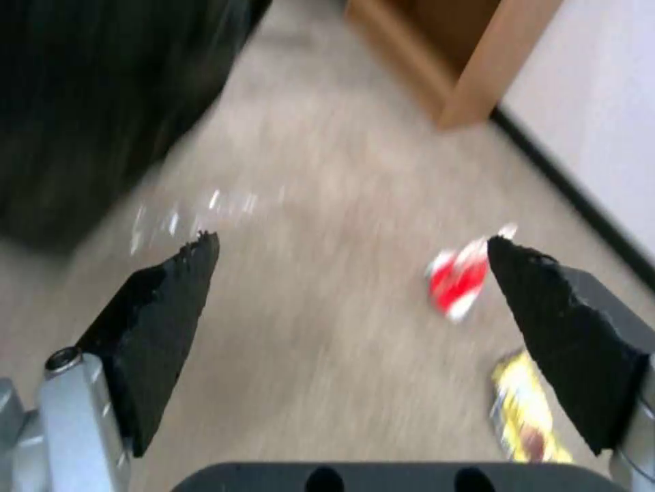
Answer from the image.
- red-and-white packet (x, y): x=455, y=280
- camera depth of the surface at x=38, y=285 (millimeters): 313
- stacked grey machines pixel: Can't see any stacked grey machines.
